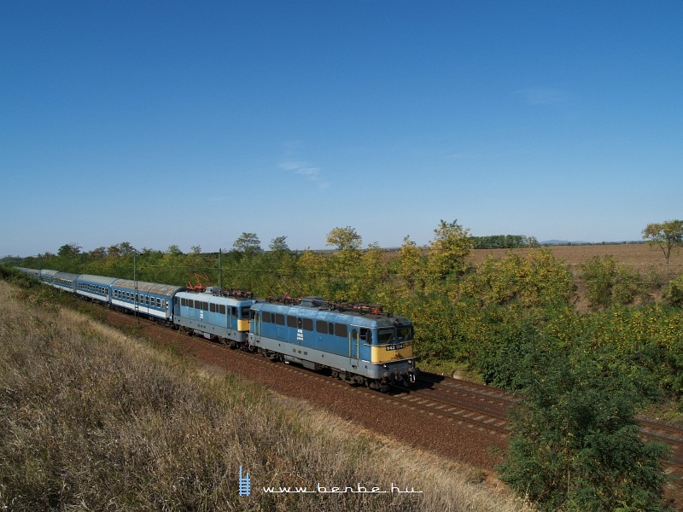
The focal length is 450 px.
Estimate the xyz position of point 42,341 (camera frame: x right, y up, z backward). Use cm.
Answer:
(-815, -234, -1238)

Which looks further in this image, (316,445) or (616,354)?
(616,354)

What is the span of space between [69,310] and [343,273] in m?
19.8

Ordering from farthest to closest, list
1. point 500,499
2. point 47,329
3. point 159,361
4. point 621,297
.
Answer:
point 621,297 → point 47,329 → point 159,361 → point 500,499

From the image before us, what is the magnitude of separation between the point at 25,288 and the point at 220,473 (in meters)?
35.4

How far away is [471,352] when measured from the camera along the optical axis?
2055 cm

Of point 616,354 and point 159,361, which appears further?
point 616,354

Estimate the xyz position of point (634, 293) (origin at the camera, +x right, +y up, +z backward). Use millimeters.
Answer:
(19712, -2496, -30578)

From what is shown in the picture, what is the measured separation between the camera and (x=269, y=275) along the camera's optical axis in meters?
40.2

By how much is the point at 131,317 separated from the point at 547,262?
111 ft

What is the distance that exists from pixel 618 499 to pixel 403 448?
4.72m

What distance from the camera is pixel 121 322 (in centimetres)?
3522

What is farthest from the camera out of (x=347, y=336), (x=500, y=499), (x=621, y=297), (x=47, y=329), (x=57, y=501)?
(x=621, y=297)

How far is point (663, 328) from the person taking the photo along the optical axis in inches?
610

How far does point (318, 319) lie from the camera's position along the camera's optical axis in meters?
19.4

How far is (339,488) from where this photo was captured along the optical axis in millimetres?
5473

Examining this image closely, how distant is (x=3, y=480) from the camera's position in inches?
209

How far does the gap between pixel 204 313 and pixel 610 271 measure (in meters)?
26.7

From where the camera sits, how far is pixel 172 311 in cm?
3256

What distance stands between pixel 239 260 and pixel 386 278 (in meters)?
29.3

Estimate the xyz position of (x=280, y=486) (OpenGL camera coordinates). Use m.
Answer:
(-0.71, -2.68, -5.28)

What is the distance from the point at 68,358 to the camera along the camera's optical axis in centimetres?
1000

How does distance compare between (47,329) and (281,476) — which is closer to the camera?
(281,476)
